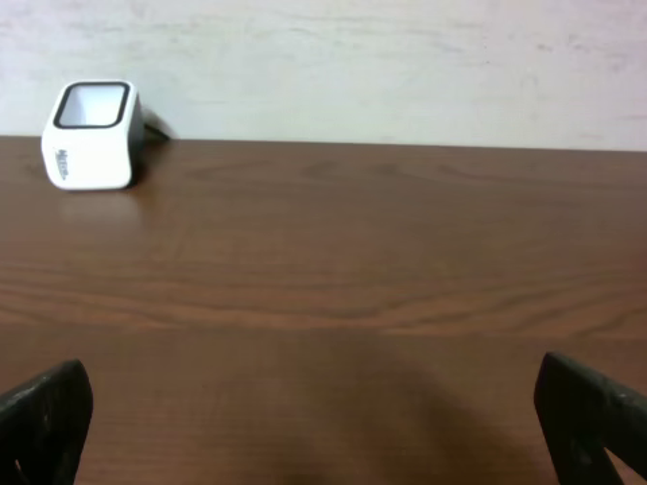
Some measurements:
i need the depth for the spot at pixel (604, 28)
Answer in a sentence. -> Its depth is about 52.0 centimetres.
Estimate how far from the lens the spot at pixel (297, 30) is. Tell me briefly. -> Looks like 51.0 centimetres.
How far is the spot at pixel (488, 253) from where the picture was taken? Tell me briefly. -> Roughly 39.3 centimetres.
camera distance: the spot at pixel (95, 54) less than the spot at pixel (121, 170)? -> no
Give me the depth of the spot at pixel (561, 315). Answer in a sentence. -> I'd say 33.1 centimetres.
